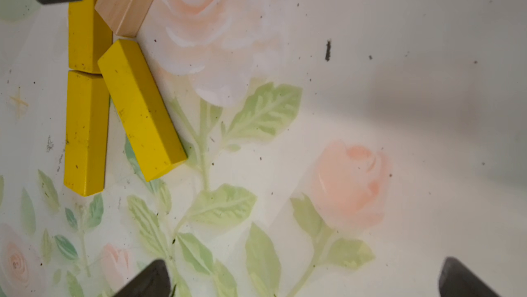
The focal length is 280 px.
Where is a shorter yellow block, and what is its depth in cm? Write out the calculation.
Pixel: (131, 84)
Opposite edges: (113, 44), (167, 172)
Size in the image = sqrt((167 - 113)**2 + (172 - 44)**2) = 139 px
True size ~ 9.3 cm
Depth = focal length * true size / size in the image = 280 * 9.3 / 139 = 18.7 cm
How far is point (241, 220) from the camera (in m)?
0.185
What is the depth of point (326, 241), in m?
0.163
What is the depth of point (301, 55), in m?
0.158
